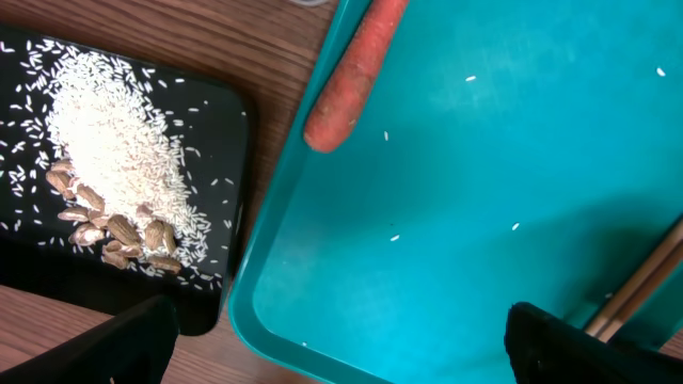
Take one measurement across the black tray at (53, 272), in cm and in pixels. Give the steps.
True size ≈ 18.4 cm
Opposite edges: (77, 304), (139, 61)
Size in pixels = sqrt((139 - 77)^2 + (304 - 61)^2) = 251 px
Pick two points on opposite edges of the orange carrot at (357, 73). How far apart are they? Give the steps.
True size ≈ 2.3 cm
Opposite edges: (339, 63), (373, 82)
Size in pixels = sqrt((373 - 339)^2 + (82 - 63)^2) = 39 px
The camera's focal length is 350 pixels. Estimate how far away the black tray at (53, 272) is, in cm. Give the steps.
Distance = focal length * true size / size in pixels = 350 * 18.4 / 251 = 25.7 cm
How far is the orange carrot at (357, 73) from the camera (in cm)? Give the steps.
Distance = focal length * true size / size in pixels = 350 * 2.3 / 39 = 20.6 cm
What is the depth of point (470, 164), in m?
0.23
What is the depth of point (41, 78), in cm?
24.1
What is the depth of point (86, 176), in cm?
24.9
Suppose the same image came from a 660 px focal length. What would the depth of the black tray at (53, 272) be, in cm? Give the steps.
Distance = focal length * true size / size in pixels = 660 * 18.4 / 251 = 48.4 cm
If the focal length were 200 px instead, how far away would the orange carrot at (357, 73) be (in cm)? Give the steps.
Distance = focal length * true size / size in pixels = 200 * 2.3 / 39 = 11.8 cm
